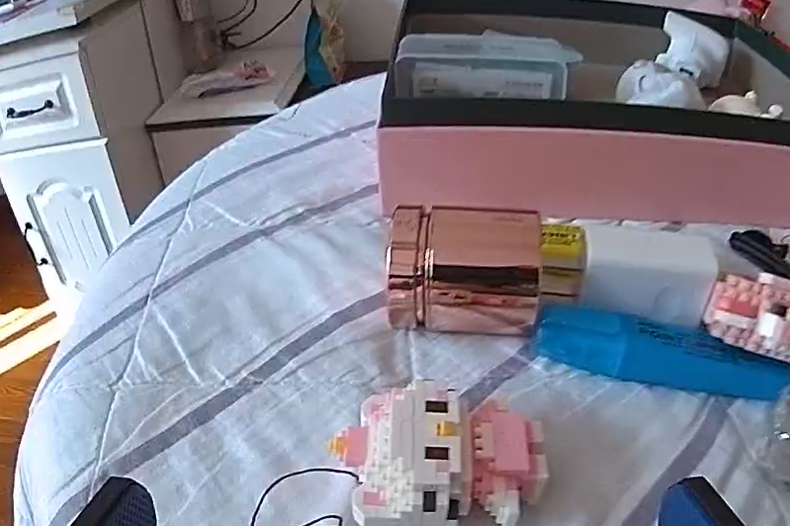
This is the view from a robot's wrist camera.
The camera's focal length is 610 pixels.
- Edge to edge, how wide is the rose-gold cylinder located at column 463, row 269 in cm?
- ~5.0 centimetres
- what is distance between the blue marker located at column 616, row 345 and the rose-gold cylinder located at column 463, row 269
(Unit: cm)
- ~5.7 centimetres
